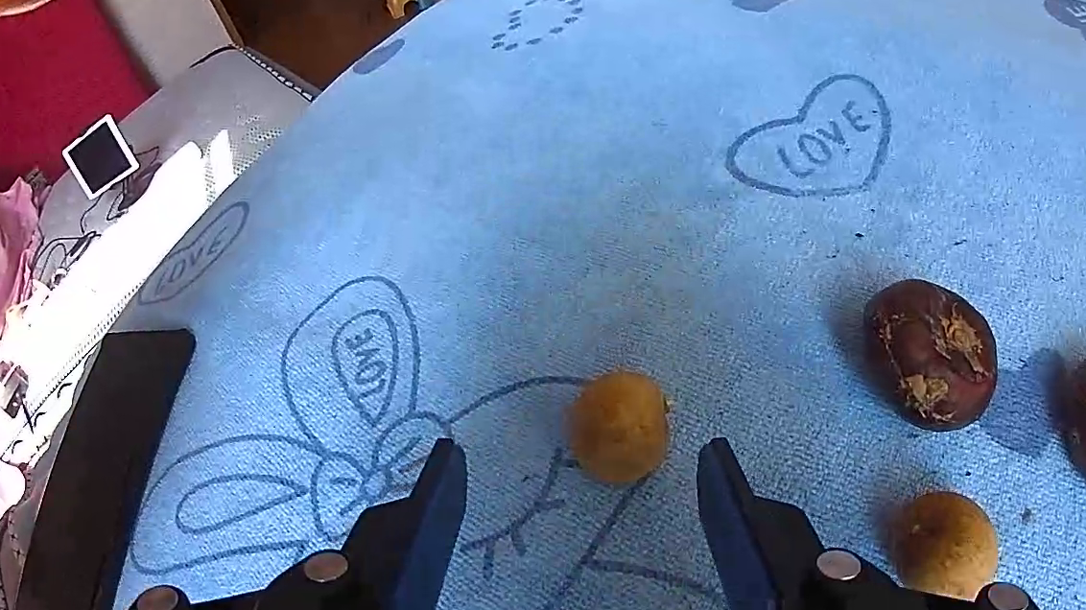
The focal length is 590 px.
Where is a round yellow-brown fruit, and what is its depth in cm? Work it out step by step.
Position in the image: (618, 424)
Edge pixels: (618, 369), (618, 483)
Size in the image = 483 - 369 = 114 px
Physical size: about 2.9 cm
Distance = focal length * physical size / size in the image = 590 * 2.9 / 114 = 15.0 cm
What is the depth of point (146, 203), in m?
1.132
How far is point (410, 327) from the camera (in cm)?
20.2
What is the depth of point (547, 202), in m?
0.222
